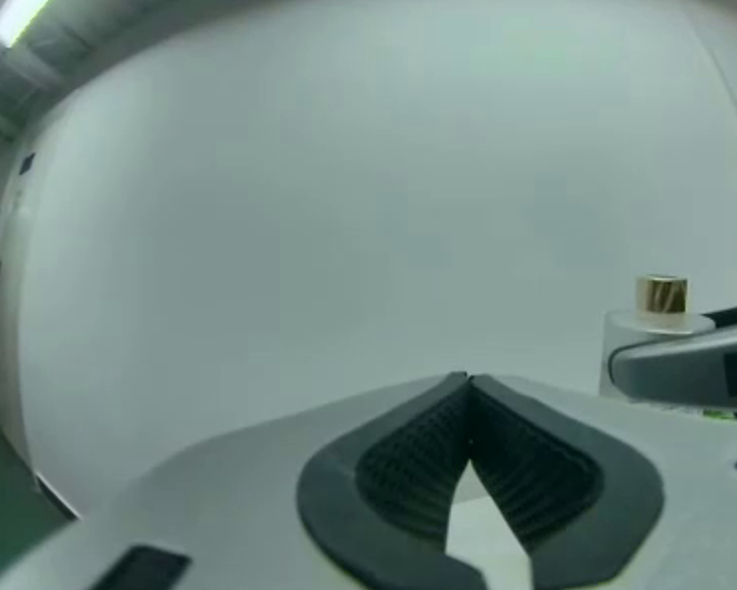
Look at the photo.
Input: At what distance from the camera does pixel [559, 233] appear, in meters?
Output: 0.523 m
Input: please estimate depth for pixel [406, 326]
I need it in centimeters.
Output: 62.9 cm
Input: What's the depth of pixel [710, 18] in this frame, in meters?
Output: 0.299 m
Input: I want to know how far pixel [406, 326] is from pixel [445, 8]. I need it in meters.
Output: 0.926 m
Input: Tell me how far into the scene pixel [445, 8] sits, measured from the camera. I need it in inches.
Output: 24.9 in
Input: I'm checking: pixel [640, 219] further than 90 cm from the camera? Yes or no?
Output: no
